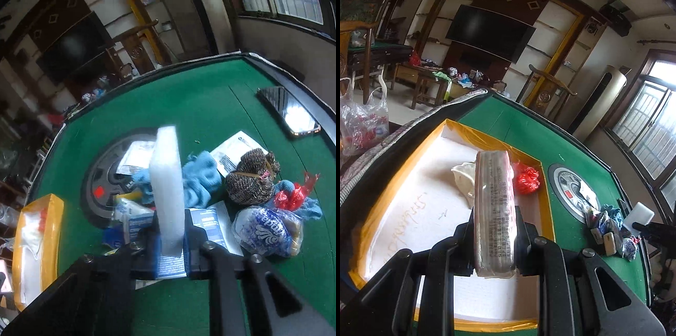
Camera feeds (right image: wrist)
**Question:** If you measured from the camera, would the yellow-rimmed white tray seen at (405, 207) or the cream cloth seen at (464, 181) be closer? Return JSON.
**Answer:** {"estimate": "yellow-rimmed white tray"}

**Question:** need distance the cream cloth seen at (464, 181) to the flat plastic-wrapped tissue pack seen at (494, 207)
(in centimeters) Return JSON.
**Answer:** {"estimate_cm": 15.2}

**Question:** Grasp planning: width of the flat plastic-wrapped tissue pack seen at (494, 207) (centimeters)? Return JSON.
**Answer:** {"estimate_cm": 2.5}

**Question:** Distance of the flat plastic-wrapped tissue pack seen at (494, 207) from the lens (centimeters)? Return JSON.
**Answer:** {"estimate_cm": 9.3}

